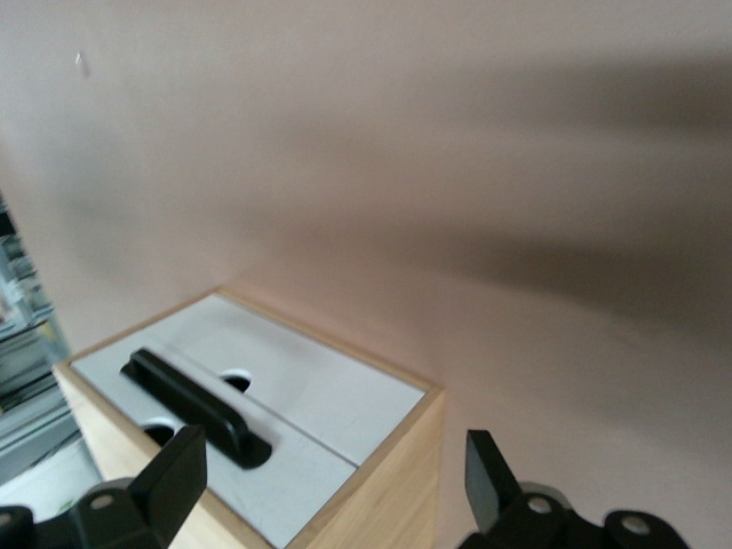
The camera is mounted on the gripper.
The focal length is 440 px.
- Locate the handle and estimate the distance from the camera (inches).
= <189, 400>, 14.5 inches
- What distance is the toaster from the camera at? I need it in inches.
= not in view
